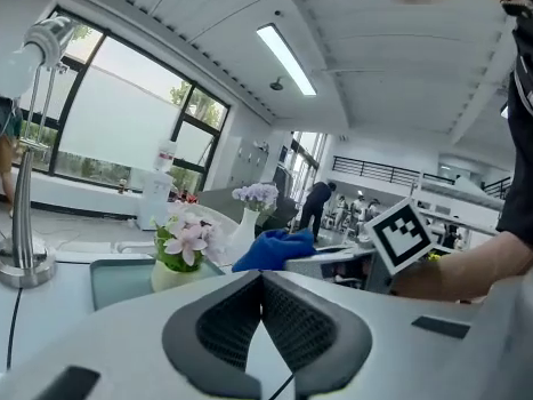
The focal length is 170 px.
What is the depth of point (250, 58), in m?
2.327
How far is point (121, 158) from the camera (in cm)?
231.4
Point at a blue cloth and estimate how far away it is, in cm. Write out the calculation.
Position in the image: (277, 246)
Endpoints: (248, 251), (313, 249)
Apparent size = √((313 − 248)² + (251 − 249)²) = 65 px
Actual size ≈ 9.8 cm
Depth = focal length × actual size ÷ apparent size = 170 × 9.8 ÷ 65 = 25.6 cm
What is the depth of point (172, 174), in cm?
314.2
